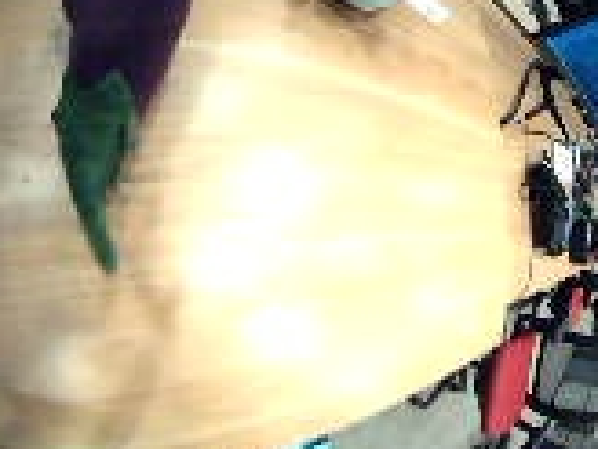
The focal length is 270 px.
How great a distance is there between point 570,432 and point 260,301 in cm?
460.4

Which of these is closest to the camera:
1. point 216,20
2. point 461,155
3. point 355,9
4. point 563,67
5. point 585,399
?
point 216,20

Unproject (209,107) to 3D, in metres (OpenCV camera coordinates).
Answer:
(-0.064, -0.079, 0.183)

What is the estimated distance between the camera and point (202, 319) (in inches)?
7.00

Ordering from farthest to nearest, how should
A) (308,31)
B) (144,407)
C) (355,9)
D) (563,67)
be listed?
1. (563,67)
2. (355,9)
3. (308,31)
4. (144,407)

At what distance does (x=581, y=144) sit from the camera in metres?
0.73

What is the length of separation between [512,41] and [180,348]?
88.4cm

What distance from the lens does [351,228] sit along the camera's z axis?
0.738 ft

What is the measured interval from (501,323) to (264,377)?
36.0 centimetres

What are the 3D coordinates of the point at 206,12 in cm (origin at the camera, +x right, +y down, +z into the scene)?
(-8.0, -16.0, 17.9)

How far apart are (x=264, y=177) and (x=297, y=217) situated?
3.8 centimetres

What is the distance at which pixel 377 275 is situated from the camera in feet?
0.77

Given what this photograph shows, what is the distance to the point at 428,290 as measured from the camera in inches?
10.24

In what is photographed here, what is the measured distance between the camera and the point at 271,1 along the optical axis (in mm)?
199

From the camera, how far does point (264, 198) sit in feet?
0.65

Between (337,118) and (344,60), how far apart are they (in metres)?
0.06

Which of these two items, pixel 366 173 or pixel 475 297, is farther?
pixel 475 297

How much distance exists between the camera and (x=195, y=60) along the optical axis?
0.18 m

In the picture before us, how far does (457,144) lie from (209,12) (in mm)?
293

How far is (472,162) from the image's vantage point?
0.30 m

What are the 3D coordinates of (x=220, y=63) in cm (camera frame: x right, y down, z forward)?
(-6.2, -11.5, 18.5)

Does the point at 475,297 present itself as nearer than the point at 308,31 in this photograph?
No
